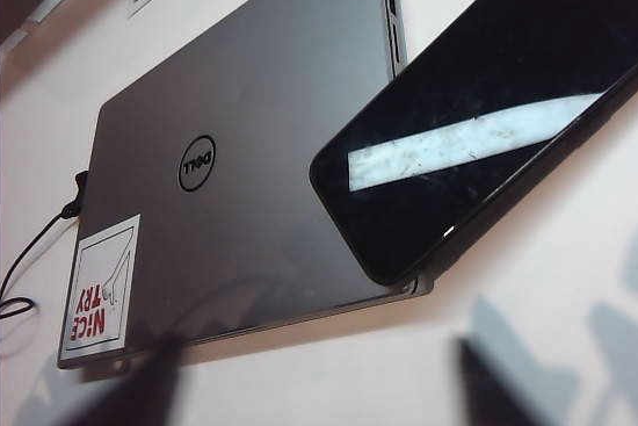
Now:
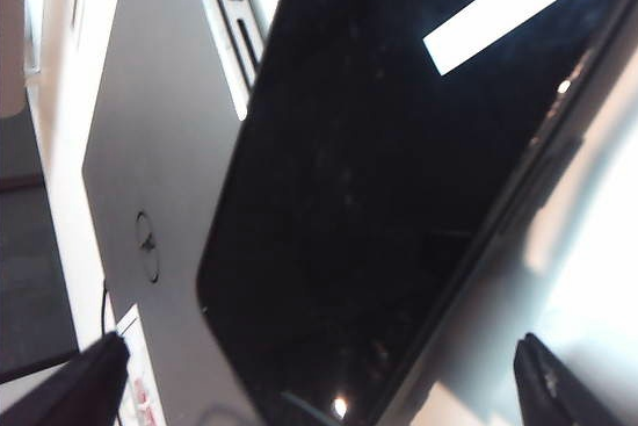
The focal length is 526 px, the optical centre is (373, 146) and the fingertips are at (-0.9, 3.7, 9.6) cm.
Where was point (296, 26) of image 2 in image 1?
[470, 27]
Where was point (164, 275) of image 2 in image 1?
[211, 184]
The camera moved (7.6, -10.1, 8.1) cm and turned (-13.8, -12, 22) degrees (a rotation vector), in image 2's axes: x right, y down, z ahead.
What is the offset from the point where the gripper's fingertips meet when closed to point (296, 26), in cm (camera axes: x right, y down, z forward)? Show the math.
In image 1: (470, 27)
Lens distortion: small
With the camera's turn undone = (470, 27) rotated by (13.8, 12, -22) degrees = (516, -182)
Parallax in x = 516 - 296 = 220 px
Pixels from centre = 516 - 373 = 143 px
Depth = (focal length · move right - pixels from centre · move ahead) / parallax = (526 · 7.6 - 143 · 8.1) / 220 = (3997.6 - 1158.3) / 220 = 2839.3 / 220 = 12.9 cm
Right of the camera = (x - centre x) · depth / focal length = (296 - 373) · 12.9 / 526 = -1.9 cm
Down from the camera = (y - centre y) · depth / focal length = (26 - 146) · 12.9 / 526 = -2.9 cm
From the fingertips = (right, down, depth) - fingertips = (-1.9, -2.9, 12.9) - (-0.9, 3.7, 9.6) = (-1.0, -6.6, 3.3) cm
Would the fingertips close on that exact spot? no
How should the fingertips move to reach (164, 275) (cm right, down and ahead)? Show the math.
In image 1: (211, 184)
Lens distortion: small
With the camera's turn undone = (211, 184) rotated by (13.8, 12, -22) degrees = (325, 96)
Parallax in y = 96 - 275 = -179 px
Pixels from centre = 96 - 146 = -50 px
Depth = (focal length · move down - pixels from centre · move ahead) / parallax = (526 · (-10.1) - (-50) · 8.1) / (-179) = (-5312.6 - (-405)) / (-179) = -4907.6 / (-179) = 27.4 cm
Right of the camera = (x - centre x) · depth / focal length = (164 - 373) · 27.4 / 526 = -10.9 cm
Down from the camera = (y - centre y) · depth / focal length = (275 - 146) · 27.4 / 526 = 6.7 cm
From the fingertips = (right, down, depth) - fingertips = (-10.9, 6.7, 27.4) - (-0.9, 3.7, 9.6) = (-10.0, 3.0, 17.8) cm
Would the fingertips close on that exact spot? no
